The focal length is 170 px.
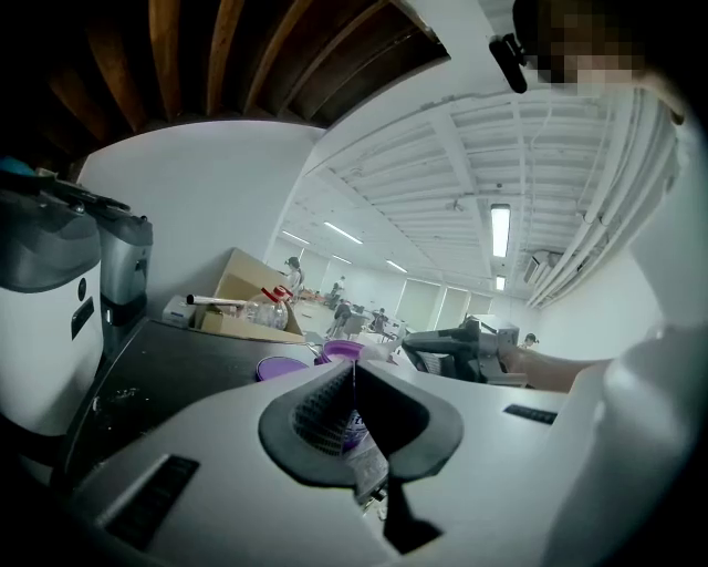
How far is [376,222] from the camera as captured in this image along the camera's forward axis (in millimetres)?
3323

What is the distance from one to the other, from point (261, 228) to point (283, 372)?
1.248m

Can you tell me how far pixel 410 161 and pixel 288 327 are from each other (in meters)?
2.021

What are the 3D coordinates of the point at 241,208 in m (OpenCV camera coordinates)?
(-0.861, -0.563, 1.113)

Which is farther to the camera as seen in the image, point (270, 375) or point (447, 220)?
point (447, 220)

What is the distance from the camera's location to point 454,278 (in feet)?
13.890

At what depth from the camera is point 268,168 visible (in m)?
1.148

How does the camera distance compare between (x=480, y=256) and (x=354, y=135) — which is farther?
(x=480, y=256)

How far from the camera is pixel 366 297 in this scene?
4.982 meters

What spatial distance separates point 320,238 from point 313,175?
3189 millimetres

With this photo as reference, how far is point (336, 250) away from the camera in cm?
511.7

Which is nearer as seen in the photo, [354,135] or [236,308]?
[236,308]

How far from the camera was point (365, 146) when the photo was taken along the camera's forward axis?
5.070ft

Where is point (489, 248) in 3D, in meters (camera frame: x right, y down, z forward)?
(2.228, -0.521, 2.245)

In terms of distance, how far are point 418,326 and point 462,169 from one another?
13.782ft

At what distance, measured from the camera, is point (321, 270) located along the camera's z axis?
5.185 meters

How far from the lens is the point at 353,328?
161.26 inches

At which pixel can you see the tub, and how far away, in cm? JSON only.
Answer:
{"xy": [343, 350], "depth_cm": 36.9}
